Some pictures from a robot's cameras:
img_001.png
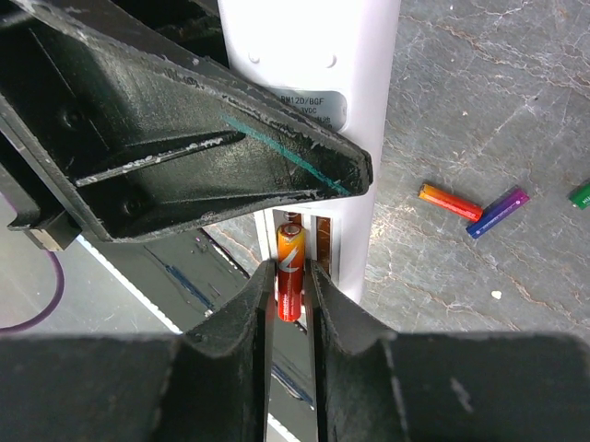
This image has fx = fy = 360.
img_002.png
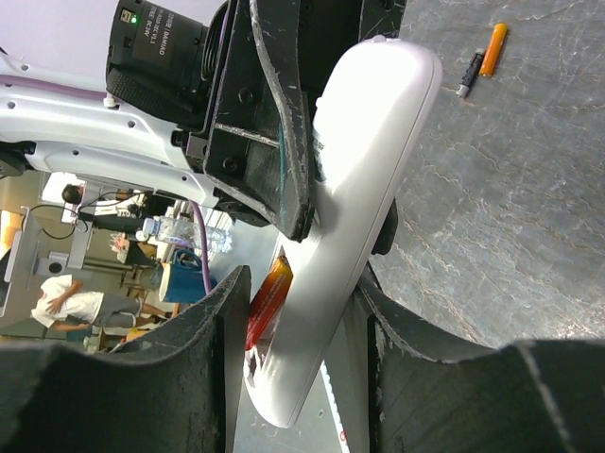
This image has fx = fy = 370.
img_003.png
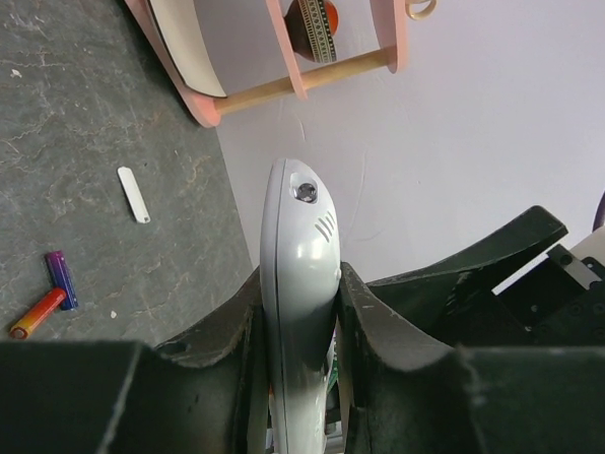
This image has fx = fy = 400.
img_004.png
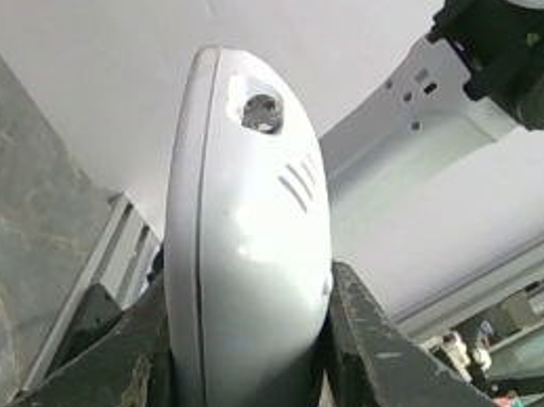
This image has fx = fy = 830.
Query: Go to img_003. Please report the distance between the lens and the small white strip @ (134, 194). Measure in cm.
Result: 42.0 cm.
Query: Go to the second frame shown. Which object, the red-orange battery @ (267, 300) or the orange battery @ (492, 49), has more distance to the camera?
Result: the orange battery
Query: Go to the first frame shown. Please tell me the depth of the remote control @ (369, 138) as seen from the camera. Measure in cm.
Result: Depth: 9.8 cm.
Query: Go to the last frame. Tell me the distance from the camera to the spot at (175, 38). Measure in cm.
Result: 81.2 cm.
